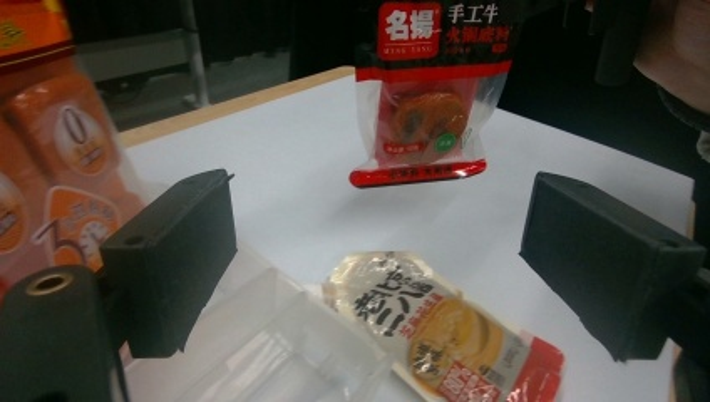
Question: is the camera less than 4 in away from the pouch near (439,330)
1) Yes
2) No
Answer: 2

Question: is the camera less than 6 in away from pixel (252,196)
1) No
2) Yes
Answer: 1

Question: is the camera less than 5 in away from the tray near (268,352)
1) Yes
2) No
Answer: 2

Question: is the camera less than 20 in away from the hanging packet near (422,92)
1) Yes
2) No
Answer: 1

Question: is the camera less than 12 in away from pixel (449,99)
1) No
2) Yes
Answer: 2

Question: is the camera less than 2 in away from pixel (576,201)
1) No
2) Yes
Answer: 1

